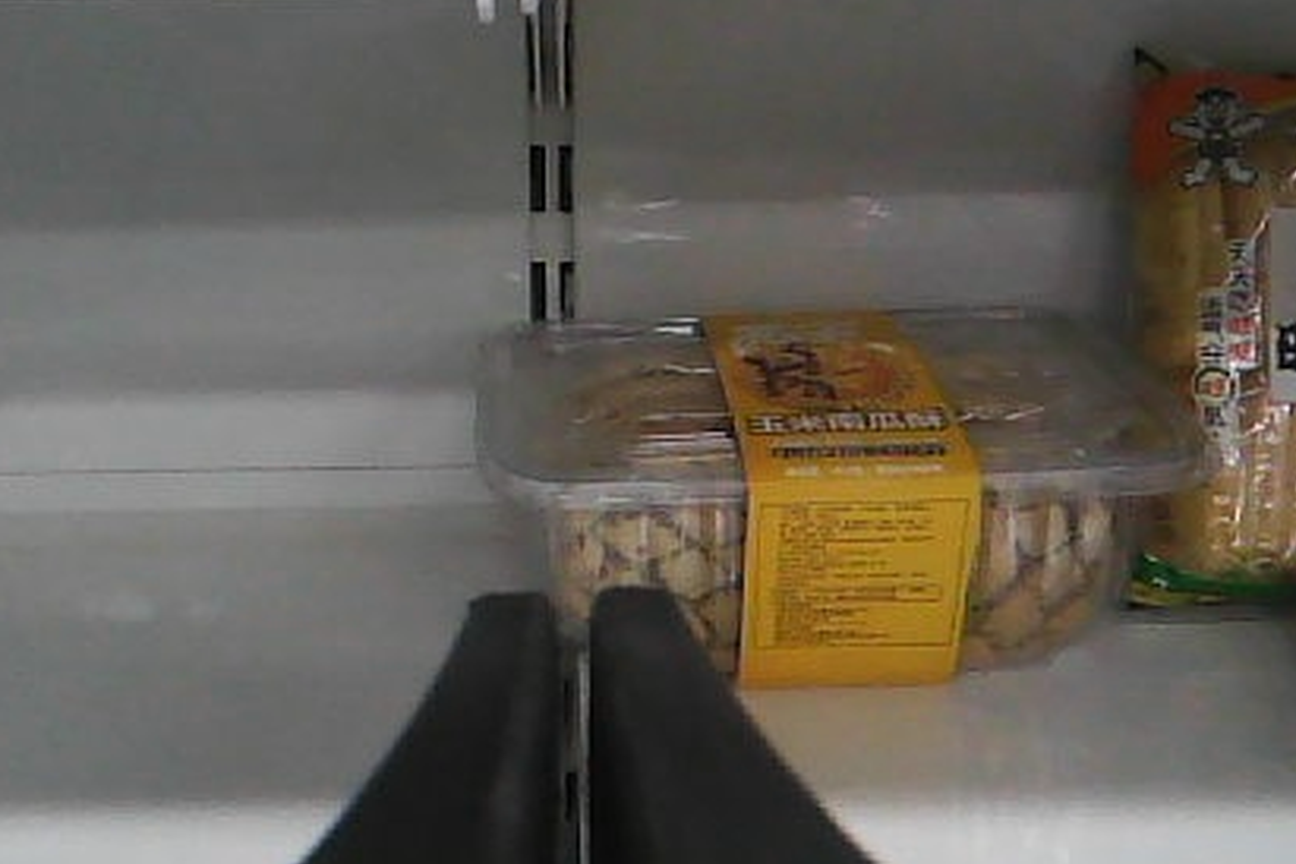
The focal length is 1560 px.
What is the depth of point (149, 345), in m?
0.649
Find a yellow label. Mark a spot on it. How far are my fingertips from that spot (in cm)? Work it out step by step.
Where the fingertips would meet: pixel (563, 709), depth ≈ 12.0 cm
Yellow label: pixel (834, 496), depth ≈ 48.7 cm
Forward = object depth - fingertip depth = 48.7 - 12.0 = 36.7 cm
Right of the fingertips ≈ 8.5 cm
Down from the fingertips ≈ 2.5 cm
Total distance = sqrt(forward^2 + right^2 + down^2) = sqrt(36.7^2 + 8.5^2 + 2.5^2) = 37.8 cm
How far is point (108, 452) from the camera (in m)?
0.667
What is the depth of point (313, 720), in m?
0.528
